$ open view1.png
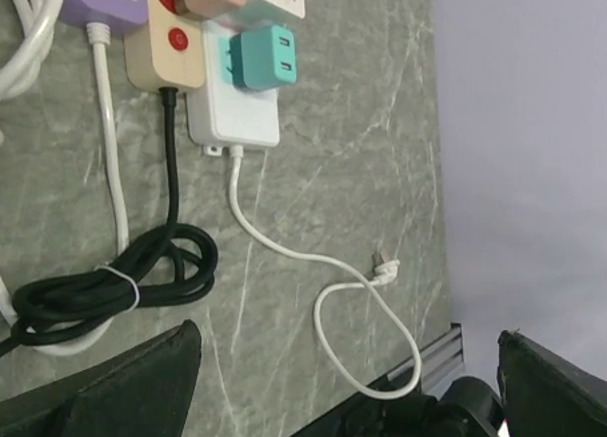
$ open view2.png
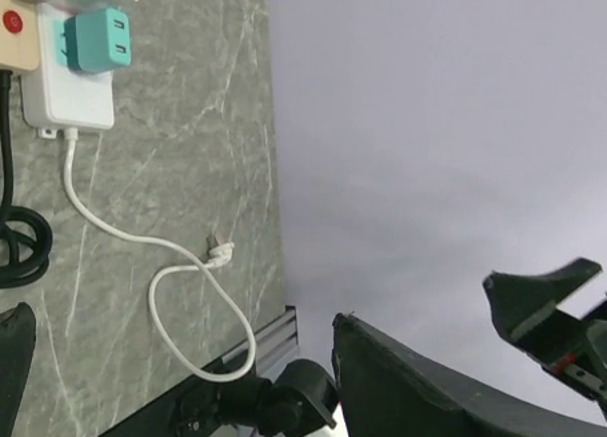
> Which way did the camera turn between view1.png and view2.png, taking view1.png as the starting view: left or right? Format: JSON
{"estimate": "right"}
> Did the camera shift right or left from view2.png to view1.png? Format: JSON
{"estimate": "left"}
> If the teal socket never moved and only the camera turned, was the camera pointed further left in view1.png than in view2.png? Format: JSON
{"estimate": "yes"}
